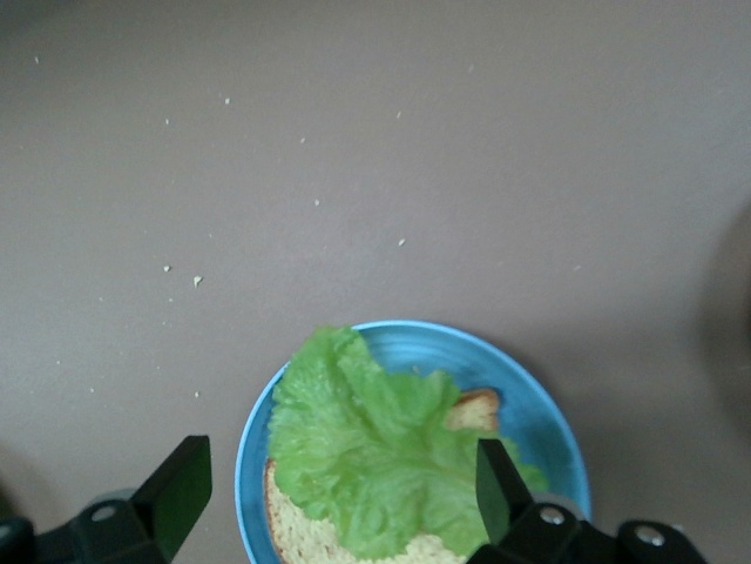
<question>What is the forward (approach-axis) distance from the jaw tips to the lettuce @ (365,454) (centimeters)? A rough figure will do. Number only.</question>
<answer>8</answer>
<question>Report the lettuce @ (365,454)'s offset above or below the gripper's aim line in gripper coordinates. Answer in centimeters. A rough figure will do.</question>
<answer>4 down</answer>
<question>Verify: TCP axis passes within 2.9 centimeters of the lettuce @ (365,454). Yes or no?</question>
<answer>No</answer>
